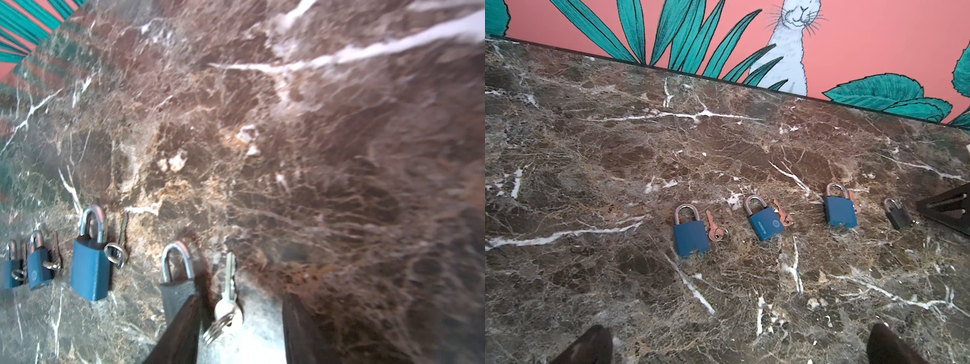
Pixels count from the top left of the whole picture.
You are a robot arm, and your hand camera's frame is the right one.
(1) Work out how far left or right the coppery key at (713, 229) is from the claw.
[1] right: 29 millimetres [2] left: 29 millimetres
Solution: [2] left: 29 millimetres
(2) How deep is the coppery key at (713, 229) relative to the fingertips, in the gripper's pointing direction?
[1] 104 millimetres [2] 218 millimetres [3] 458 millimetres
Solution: [2] 218 millimetres
